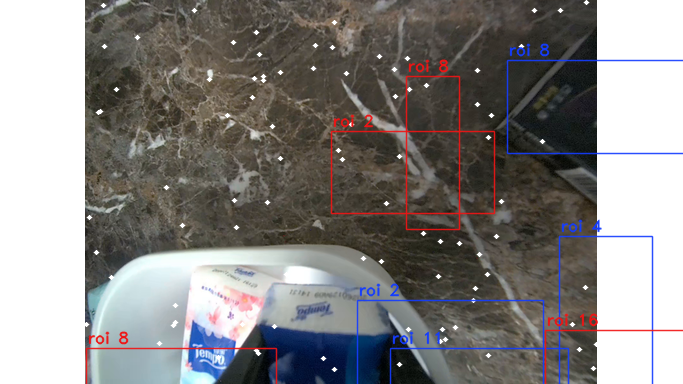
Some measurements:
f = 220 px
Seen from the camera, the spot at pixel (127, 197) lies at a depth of 6.9 in.
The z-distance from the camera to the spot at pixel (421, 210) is 5.1 in.
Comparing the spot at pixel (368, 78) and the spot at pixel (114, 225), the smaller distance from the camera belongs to the spot at pixel (368, 78).
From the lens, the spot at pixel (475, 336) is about 4.8 in away.
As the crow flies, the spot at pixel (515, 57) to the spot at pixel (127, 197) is 11.5 in.
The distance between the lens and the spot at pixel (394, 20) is 5.2 in.
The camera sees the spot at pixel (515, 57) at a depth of 4.8 in.
